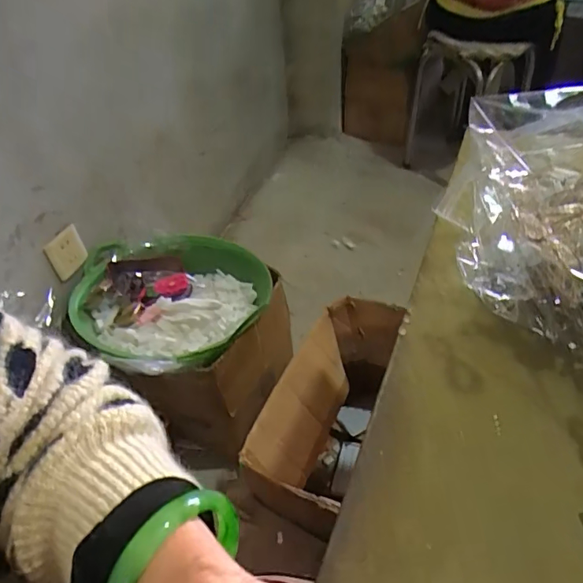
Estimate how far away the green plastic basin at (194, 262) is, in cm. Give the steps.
Endpoints: (67, 316), (271, 290)
Real span ≈ 42.2 cm
Span in the image = √((271 - 67)² + (316 - 290)²) = 206 px
Focal length ≈ 490 px
Distance = focal length · real span / span in the image = 490 · 42.2 / 206 = 100.4 cm
